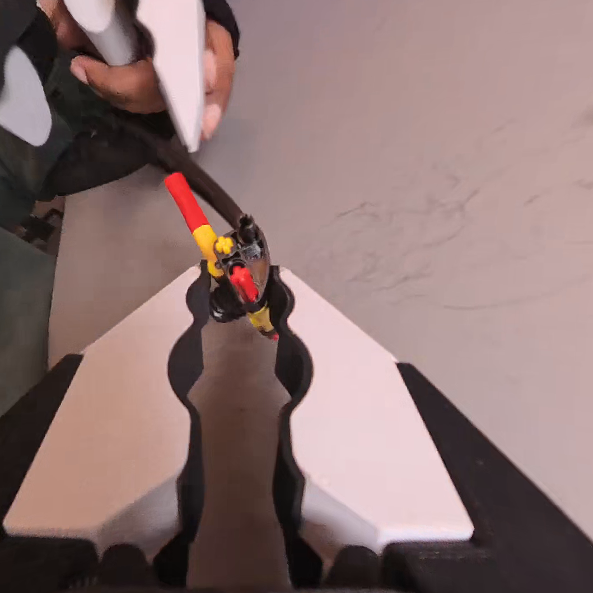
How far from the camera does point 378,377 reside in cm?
9.2

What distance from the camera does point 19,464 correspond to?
2.59 inches

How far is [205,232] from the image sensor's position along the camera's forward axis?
14.8cm

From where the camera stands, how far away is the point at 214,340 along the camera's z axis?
21.4cm

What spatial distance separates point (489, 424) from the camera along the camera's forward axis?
0.140 meters

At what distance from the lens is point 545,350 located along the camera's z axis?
0.142 m

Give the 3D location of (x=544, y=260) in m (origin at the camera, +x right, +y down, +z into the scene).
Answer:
(0.076, -0.011, 0.153)

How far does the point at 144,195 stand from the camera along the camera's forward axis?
30.8 centimetres

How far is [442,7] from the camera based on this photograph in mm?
226

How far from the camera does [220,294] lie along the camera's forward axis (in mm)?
136
